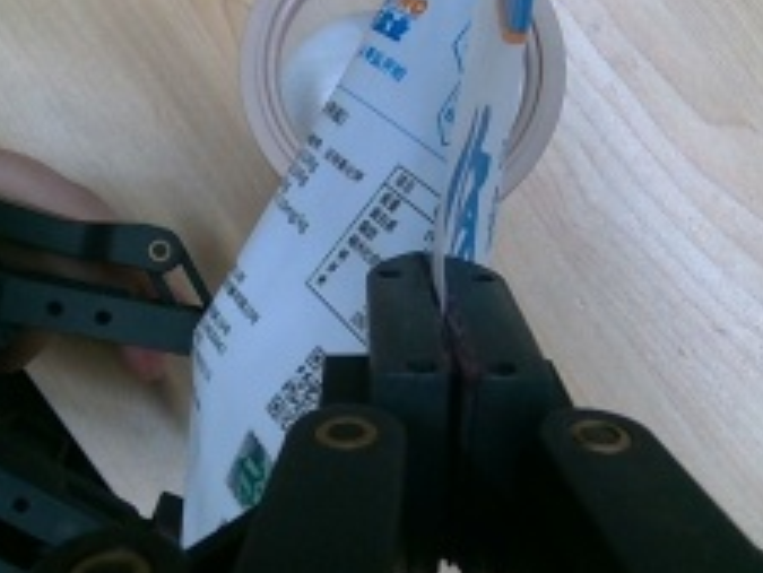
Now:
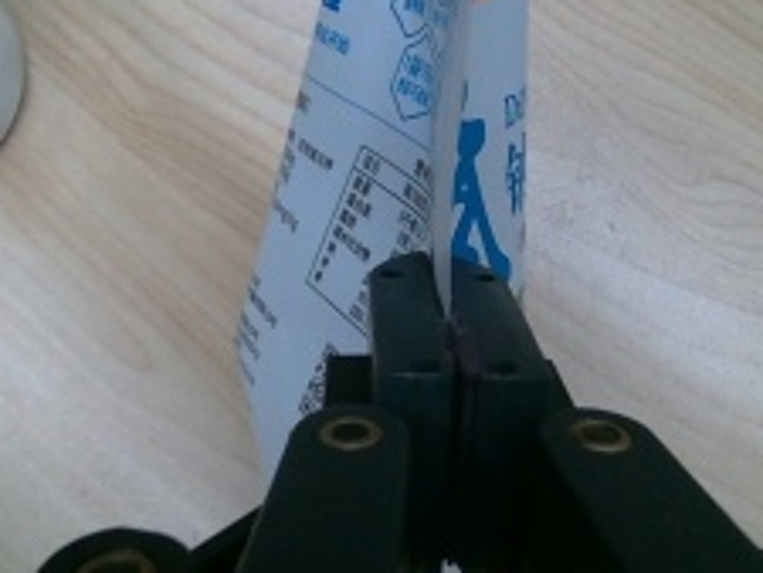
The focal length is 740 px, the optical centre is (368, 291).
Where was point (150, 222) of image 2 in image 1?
[566, 323]
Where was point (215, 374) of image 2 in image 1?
hidden
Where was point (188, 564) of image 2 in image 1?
on the gripper
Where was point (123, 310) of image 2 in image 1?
hidden
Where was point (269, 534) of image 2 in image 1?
on the gripper
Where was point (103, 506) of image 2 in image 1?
hidden
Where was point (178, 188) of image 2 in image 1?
[595, 300]
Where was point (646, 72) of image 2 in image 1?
out of view
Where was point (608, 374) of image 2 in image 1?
out of view
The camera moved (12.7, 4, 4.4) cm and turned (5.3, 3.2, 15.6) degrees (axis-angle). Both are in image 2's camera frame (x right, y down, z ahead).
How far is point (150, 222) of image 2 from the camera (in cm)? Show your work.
In image 1: (566, 323)
Lens distortion: small
Corrected for the turn = (566, 323) rotated by (-5.3, -3.2, -15.6) degrees = (534, 342)
Disparity in x = 534 - 150 = 384 px
Pixels from centre = 534 - 368 = 166 px
Depth = (focal length · move right - pixels from centre · move ahead) / disparity = (740 · 12.7 - 166 · 4.4) / 384 = (9398 - 730.4) / 384 = 8667.6 / 384 = 22.6 cm
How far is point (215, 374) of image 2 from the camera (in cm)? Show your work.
In image 1: hidden, so can't triangulate
Depth ≈ 22.1 cm
